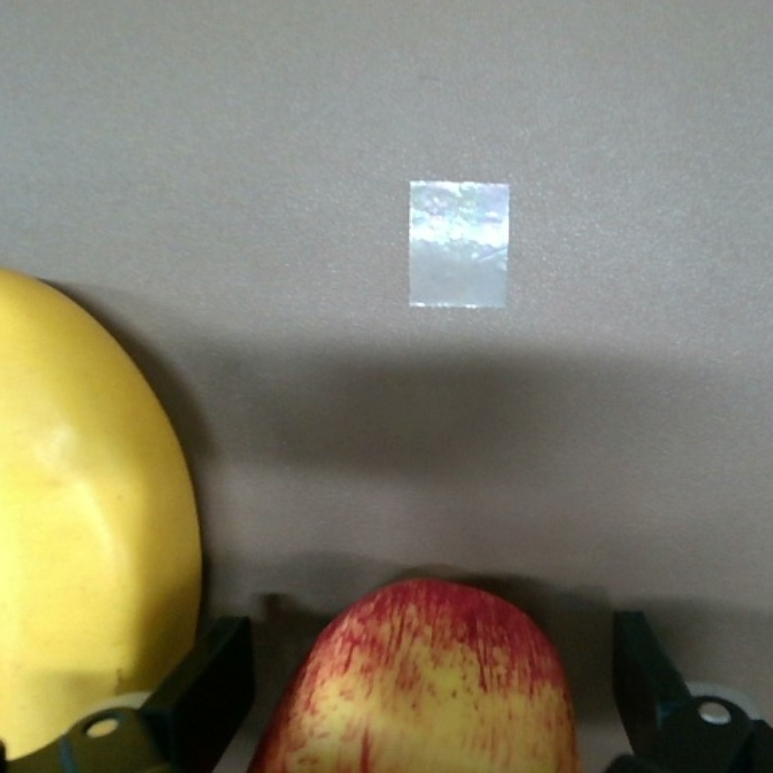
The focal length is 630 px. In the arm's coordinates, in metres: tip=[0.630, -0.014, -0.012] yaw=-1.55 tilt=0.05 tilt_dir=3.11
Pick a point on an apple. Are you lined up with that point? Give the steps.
Apple: pixel (419, 682)
Going straight down, the gripper lands at: (436, 629)
Error right in the image: about 0.001 m
Error up in the image: about 0.016 m, ignoring height (the point only appears below the landing spot because of the viewpoint)
Image right, in the arm's axes = (cos(yaw), sin(yaw)) = (cos(-1.55), sin(-1.55)) = (0.021, -1.000)
Image up, in the arm's axes = (-sin(yaw), cos(yaw)) = (1.000, 0.021)
Move = error right * image right + error up * image up = 0.001 * (0.021, -1.000) + 0.016 * (1.000, 0.021) = (0.016, -0.001) m
Goal = tip + move = (0.630, -0.014) + (0.016, -0.001) = (0.646, -0.015) m
Distance to move = sqrt(0.016^2 + (-0.001)^2) = 0.016 m
Lined up (within 0.02 m)? 0.016 < 0.02, so yes
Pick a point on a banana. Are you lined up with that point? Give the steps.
Banana: pixel (73, 516)
Going straight down, the gripper lands at: (436, 629)
Error right in the image: about -0.069 m
Error up in the image: about 0.044 m
Image right, in the arm's axes = (cos(yaw), sin(yaw)) = (cos(-1.55), sin(-1.55)) = (0.021, -1.000)
Image up, in the arm's axes = (-sin(yaw), cos(yaw)) = (1.000, 0.021)
Move = error right * image right + error up * image up = -0.069 * (0.021, -1.000) + 0.044 * (1.000, 0.021) = (0.043, 0.070) m
Goal = tip + move = (0.630, -0.014) + (0.043, 0.070) = (0.673, 0.056) m
Distance to move = sqrt(0.043^2 + 0.070^2) = 0.082 m
Lined up (within 0.02 m)? 0.082 >= 0.02, so no
